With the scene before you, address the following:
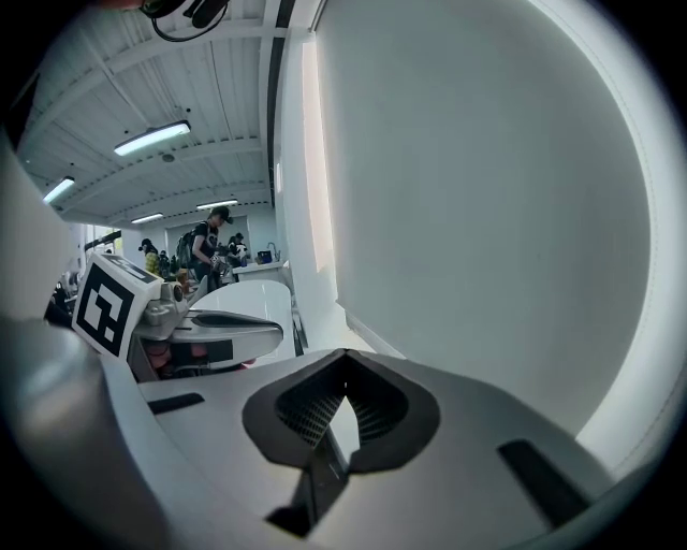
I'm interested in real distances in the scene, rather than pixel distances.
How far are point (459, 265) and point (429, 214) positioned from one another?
0.09 meters

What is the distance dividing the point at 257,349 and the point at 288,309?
0.76 metres

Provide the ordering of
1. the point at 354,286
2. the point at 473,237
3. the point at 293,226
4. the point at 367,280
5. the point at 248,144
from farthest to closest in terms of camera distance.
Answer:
the point at 248,144 → the point at 293,226 → the point at 354,286 → the point at 367,280 → the point at 473,237

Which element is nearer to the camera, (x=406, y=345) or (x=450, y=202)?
(x=450, y=202)

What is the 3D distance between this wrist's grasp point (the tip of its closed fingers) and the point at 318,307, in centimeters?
62.9

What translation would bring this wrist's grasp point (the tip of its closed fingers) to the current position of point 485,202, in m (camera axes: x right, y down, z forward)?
(0.173, -0.136, 0.042)

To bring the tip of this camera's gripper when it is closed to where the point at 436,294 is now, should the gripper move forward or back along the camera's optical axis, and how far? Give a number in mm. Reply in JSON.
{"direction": "forward", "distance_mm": 139}

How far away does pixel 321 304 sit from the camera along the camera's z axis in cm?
71.7

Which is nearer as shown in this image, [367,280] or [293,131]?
[367,280]

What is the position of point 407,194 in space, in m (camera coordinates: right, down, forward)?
(0.111, -0.138, 0.266)

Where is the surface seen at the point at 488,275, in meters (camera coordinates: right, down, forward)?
(0.175, 0.004, 0.161)

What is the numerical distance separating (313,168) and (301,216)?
0.22 m

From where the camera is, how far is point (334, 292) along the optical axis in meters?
0.72

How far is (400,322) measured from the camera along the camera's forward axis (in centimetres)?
33.7

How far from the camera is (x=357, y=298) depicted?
52.6 centimetres

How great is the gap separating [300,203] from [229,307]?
2.732ft

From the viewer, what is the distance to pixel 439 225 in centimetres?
21.9

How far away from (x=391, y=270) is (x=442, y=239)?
5.72 inches

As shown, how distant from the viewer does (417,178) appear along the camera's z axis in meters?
0.24

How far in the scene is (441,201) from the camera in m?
0.21

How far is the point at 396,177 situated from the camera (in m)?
0.28

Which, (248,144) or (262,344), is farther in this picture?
(248,144)

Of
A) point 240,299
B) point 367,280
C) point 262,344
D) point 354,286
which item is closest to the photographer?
point 262,344

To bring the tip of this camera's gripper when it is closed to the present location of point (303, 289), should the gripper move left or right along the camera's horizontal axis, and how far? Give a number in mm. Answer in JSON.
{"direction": "left", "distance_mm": 180}

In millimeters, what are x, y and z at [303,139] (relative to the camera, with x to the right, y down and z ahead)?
(-186, -587, 589)

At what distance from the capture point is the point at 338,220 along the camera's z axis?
58.2cm

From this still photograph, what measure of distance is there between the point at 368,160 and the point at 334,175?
246mm
